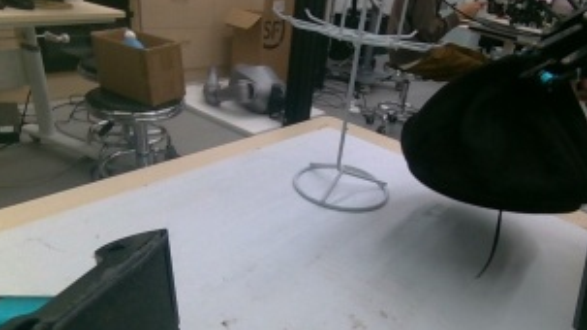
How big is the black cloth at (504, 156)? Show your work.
Physical size ~ 16.4 cm
Opposite edges: (465, 74), (531, 213)
Size in the image = sqrt((531 - 465)**2 + (213 - 74)**2) = 154 px
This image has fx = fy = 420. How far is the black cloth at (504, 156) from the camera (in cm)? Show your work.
Distance from the camera = focal length * physical size / size in the image = 420 * 16.4 / 154 = 44.7 cm
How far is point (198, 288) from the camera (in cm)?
38.8
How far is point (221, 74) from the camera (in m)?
3.231
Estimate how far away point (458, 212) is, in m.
0.602
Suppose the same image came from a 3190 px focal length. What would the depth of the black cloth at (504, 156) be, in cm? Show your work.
Distance from the camera = focal length * physical size / size in the image = 3190 * 16.4 / 154 = 339.7 cm
